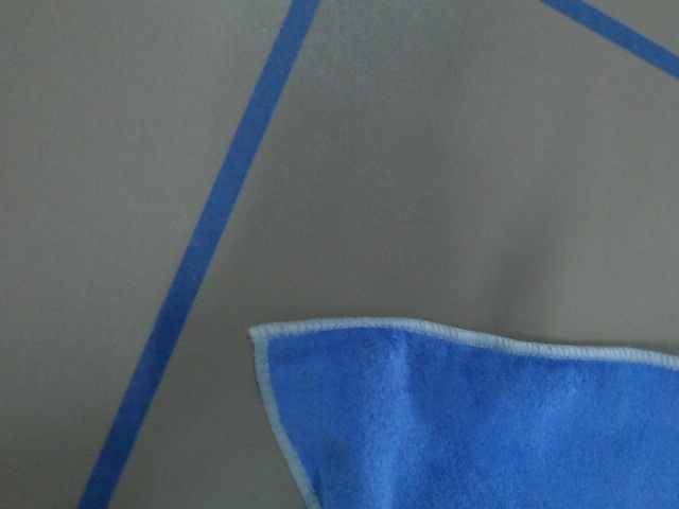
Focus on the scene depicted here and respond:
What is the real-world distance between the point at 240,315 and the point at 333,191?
6.1 cm

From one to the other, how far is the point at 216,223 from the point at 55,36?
3.43 inches

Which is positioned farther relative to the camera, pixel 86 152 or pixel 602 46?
pixel 602 46

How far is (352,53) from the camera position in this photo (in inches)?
7.78

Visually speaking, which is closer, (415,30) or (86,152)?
(86,152)

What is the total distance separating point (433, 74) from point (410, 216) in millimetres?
60

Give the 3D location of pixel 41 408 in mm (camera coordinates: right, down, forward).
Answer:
(-108, 56, 176)

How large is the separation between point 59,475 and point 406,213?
16.4 centimetres

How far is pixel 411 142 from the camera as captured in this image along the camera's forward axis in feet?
0.67

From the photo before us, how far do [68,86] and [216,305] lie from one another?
96mm

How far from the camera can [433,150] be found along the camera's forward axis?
0.20m

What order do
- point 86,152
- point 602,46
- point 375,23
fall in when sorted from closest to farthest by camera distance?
point 86,152
point 375,23
point 602,46

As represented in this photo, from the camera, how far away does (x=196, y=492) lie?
0.614ft

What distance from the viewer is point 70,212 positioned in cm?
17.7

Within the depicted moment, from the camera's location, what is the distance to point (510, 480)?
21.1cm

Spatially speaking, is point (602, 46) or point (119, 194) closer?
point (119, 194)

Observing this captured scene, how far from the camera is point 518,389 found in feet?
0.69

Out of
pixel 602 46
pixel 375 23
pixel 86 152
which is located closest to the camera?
pixel 86 152

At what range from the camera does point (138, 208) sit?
7.16 inches

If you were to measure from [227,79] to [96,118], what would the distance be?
50 millimetres

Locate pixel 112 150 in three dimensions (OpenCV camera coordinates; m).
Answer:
(-0.084, -0.038, 0.180)

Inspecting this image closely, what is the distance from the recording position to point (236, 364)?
0.622 feet

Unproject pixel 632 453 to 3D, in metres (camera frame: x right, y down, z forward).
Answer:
(0.135, 0.093, 0.226)
